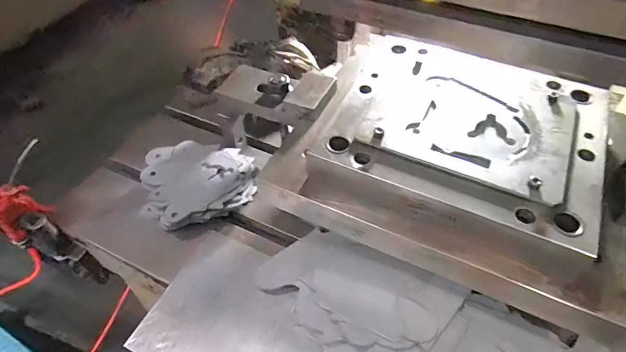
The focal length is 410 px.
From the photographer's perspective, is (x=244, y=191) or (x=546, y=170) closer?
(x=546, y=170)

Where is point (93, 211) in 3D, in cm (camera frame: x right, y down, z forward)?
(-37.8, 6.2, 70.5)

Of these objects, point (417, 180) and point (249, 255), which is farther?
point (249, 255)

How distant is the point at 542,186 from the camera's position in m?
0.447

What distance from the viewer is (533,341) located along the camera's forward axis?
0.515 m

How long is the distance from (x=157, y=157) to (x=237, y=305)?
11.70 inches

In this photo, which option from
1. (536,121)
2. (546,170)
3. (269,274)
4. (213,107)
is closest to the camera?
(546,170)

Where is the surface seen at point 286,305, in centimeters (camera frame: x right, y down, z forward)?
(-3.6, 17.9, 56.6)

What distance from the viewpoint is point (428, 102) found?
0.543 meters

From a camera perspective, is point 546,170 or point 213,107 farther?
point 213,107

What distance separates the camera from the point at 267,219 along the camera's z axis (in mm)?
673

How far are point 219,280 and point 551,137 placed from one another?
0.475 m

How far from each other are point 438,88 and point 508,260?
241 millimetres

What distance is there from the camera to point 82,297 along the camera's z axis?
1680 mm

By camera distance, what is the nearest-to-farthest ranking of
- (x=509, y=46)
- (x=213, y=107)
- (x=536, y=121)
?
1. (x=536, y=121)
2. (x=213, y=107)
3. (x=509, y=46)

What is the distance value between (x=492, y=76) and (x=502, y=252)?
9.93 inches

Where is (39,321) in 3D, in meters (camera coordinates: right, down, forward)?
(-1.066, 0.569, 1.594)

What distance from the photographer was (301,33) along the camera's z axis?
92.1 centimetres

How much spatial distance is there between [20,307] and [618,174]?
1.841 meters

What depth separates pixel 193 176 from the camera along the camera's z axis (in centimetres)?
66.4

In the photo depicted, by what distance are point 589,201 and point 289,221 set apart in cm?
41.9

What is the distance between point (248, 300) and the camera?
22.46 inches

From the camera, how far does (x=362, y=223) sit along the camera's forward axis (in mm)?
519
